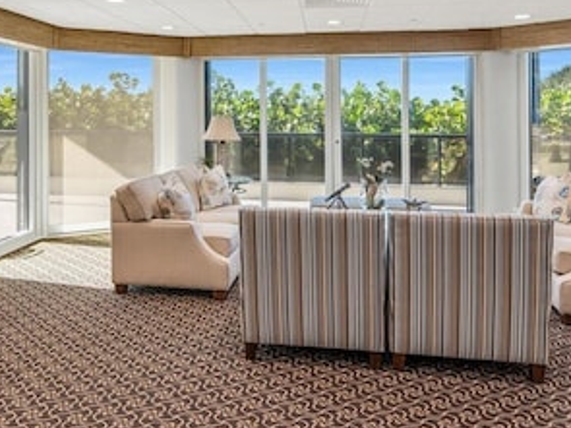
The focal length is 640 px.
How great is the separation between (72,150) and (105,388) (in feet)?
16.0

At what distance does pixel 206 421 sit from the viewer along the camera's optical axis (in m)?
3.24

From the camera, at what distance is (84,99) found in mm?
7767

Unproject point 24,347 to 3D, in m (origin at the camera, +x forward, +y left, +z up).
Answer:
(4.05, 1.67, -0.85)

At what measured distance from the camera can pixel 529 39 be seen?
7991 millimetres

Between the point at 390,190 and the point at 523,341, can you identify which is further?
the point at 390,190

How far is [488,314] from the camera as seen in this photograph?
3.88 meters

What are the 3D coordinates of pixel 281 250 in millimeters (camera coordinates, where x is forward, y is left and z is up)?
(3923, 39, -206)

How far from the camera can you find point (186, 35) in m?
8.18

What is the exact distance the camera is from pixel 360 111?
876 centimetres

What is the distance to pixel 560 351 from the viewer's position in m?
4.46

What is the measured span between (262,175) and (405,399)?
5.58 m

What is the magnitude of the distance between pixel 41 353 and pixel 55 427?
101 centimetres

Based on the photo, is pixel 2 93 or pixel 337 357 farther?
pixel 2 93

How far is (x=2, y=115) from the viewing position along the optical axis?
660cm

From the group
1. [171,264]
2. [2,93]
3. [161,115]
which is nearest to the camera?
[171,264]

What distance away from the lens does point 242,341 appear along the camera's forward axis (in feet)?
13.9

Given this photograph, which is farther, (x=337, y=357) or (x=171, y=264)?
(x=171, y=264)

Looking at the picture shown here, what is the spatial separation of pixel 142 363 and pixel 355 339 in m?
1.27

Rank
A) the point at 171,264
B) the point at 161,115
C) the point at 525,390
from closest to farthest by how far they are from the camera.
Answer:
1. the point at 525,390
2. the point at 171,264
3. the point at 161,115

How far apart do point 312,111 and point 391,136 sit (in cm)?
109

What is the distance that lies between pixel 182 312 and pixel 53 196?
11.5 ft

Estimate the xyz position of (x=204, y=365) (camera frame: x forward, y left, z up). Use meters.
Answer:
(3.95, 0.50, -0.88)
